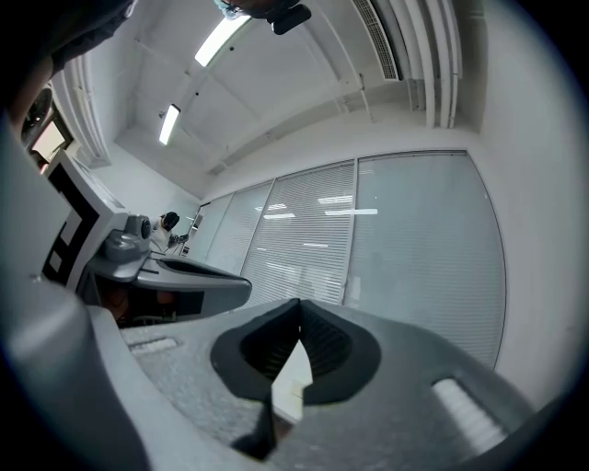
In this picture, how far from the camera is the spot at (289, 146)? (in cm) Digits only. 219.0
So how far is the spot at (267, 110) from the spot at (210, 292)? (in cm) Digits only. 293.1
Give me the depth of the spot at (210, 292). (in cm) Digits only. 8.9
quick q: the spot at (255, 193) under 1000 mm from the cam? nope
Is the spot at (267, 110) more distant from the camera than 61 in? yep
